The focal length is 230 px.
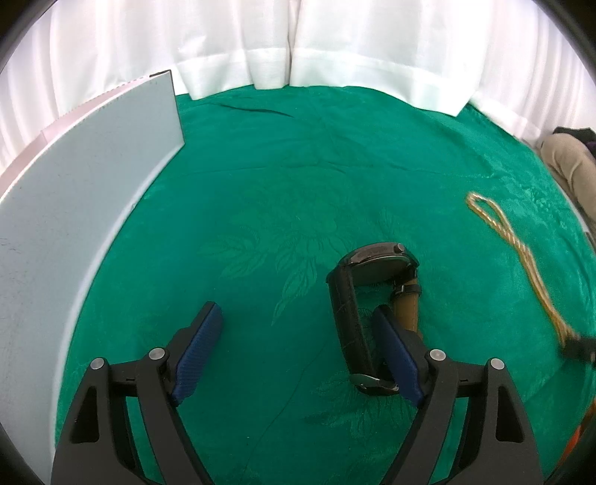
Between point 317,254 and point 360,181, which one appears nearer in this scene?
point 317,254

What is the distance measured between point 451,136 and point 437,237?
0.231 meters

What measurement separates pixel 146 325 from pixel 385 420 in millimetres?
133

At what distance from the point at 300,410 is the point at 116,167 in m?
0.208

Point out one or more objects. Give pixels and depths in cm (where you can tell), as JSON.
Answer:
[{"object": "green cloth", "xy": [279, 179], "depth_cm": 18.5}, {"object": "black watch", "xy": [358, 299]}, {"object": "pale grey board", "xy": [75, 209]}]

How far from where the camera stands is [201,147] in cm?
22.6

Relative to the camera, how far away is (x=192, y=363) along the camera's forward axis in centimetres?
7.2

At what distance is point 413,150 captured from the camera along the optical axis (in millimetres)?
233

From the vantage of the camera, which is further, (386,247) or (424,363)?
(386,247)

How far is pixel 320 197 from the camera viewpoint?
6.77 inches

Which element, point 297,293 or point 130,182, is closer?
point 297,293

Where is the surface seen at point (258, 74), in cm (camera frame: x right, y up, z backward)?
(-7.3, 33.2, -34.9)

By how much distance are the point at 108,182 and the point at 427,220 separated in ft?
0.835

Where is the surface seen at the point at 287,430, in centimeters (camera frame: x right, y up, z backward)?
(-0.4, -8.0, -7.7)

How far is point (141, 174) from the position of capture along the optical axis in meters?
0.171

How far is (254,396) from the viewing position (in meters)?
0.087

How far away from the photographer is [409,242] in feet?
0.477

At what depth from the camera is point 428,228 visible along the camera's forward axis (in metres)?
0.155
